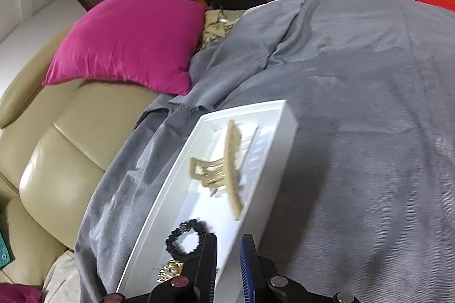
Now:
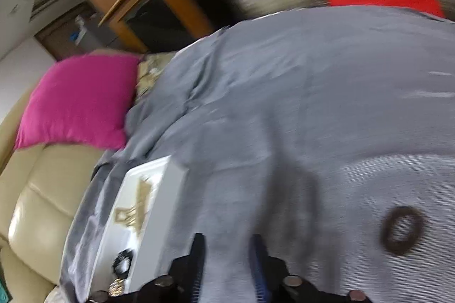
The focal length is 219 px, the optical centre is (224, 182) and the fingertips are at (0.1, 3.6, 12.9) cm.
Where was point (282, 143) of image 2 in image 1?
[417, 117]
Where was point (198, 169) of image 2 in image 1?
[312, 126]
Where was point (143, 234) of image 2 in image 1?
[242, 198]
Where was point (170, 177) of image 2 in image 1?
[285, 126]
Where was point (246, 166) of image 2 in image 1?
[382, 133]
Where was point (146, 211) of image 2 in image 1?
[237, 168]
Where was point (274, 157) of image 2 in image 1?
[419, 130]
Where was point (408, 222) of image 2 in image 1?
out of view
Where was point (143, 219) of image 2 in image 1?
[233, 178]
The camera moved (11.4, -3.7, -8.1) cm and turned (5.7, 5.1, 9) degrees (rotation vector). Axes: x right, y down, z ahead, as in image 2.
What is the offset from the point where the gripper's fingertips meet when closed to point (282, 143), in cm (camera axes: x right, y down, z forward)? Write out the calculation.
Match in image 1: (417, 117)
Lens distortion: too large to triangulate
Depth ≈ 27.9 cm
Right of the camera ≈ 7.6 cm
Down from the camera ≈ -5.3 cm
Offset = (right, down, depth) − fingertips = (7.6, -5.3, 27.9) − (0.1, 3.6, 12.9) = (7.5, -8.9, 15.0) cm
If I closed now, would that point be between the fingertips? no
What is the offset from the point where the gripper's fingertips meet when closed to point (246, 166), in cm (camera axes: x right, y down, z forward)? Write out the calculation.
Match in image 1: (382, 133)
Lens distortion: too large to triangulate
Depth ≈ 28.9 cm
Right of the camera = (x − centre x) × depth ÷ focal length = (246 − 224) × 28.9 ÷ 219 = 2.9 cm
Down from the camera = (y − centre y) × depth ÷ focal length = (166 − 182) × 28.9 ÷ 219 = -2.1 cm
Offset = (right, down, depth) − fingertips = (2.9, -2.1, 28.9) − (0.1, 3.6, 12.9) = (2.8, -5.7, 16.0) cm
If I closed now, would that point be between the fingertips? no
